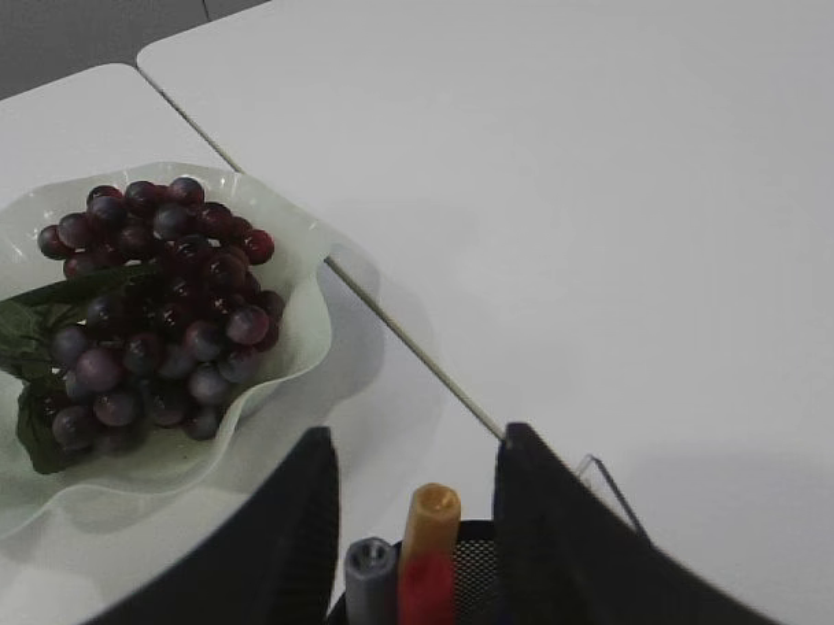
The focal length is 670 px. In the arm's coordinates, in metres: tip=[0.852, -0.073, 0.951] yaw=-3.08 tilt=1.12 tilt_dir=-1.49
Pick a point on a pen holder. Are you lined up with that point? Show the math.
Pen holder: pixel (476, 583)
Going straight down, the gripper lands at: (416, 552)
Error right in the image ≈ 0.016 m
Error up in the image ≈ 0.002 m
Image right, in the arm's axes = (cos(yaw), sin(yaw)) = (cos(-3.08), sin(-3.08)) = (-0.998, -0.062)
Image up, in the arm's axes = (-sin(yaw), cos(yaw)) = (0.062, -0.998)
Move = error right × image right + error up × image up = 0.016 × (-0.998, -0.062) + 0.002 × (0.062, -0.998) = (-0.016, -0.003) m
Goal = tip + move = (0.852, -0.073) + (-0.016, -0.003) = (0.836, -0.076) m
Distance to move = √((-0.016)² + (-0.003)²) = 0.016 m
Lined up (within 0.02 m)? 0.016 < 0.02, so yes
